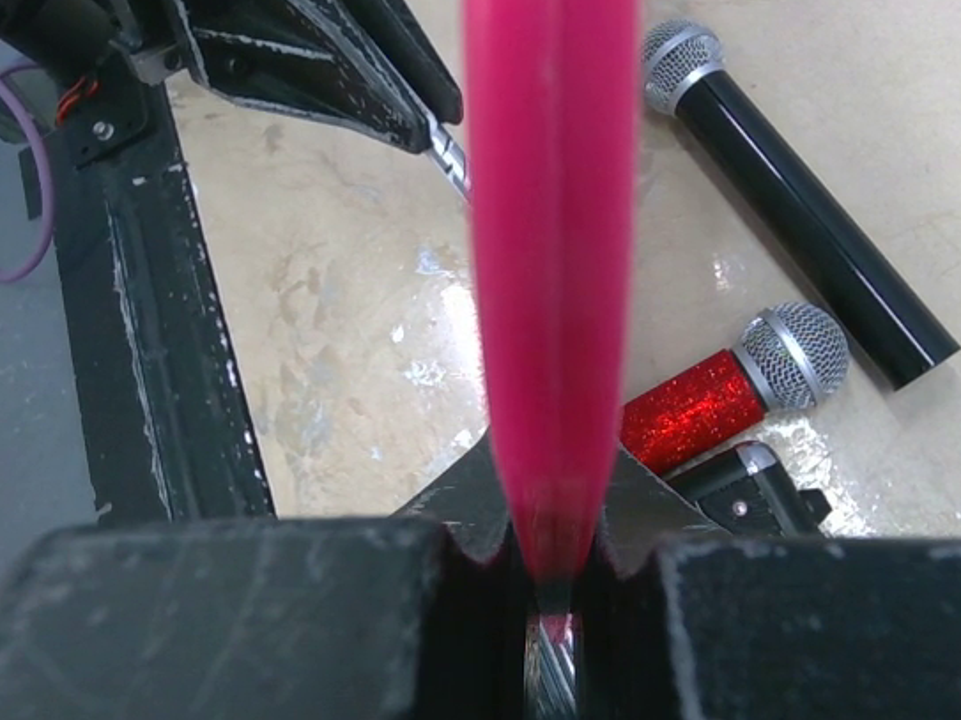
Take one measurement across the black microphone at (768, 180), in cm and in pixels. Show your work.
True size ≈ 22.4 cm
Edges: (651, 30), (921, 374)
Apparent size = √((921 − 651)² + (374 − 30)²) = 437 px
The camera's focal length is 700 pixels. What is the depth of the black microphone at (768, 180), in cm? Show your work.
Distance from the camera = focal length × true size / apparent size = 700 × 22.4 / 437 = 35.9 cm
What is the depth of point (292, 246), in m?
0.452
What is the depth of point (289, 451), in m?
0.413
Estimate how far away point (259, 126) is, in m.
0.487
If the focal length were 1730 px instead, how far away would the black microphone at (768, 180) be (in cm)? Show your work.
Distance from the camera = focal length × true size / apparent size = 1730 × 22.4 / 437 = 88.7 cm
